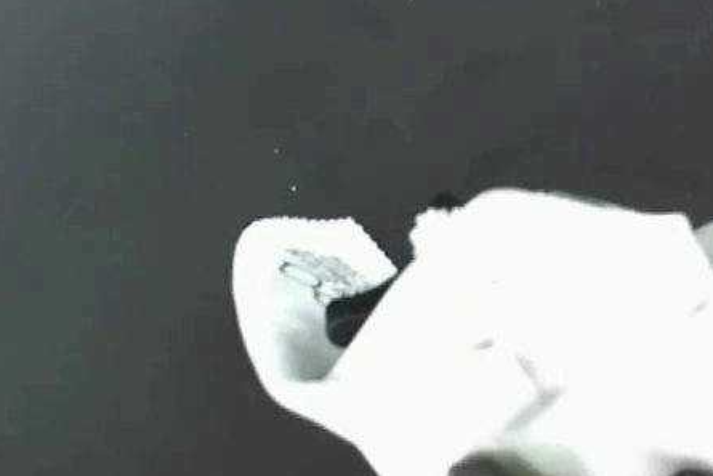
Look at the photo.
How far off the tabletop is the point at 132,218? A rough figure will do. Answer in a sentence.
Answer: Its height is 0 centimetres.
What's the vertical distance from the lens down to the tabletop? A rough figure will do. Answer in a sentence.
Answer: It's 40 centimetres up.
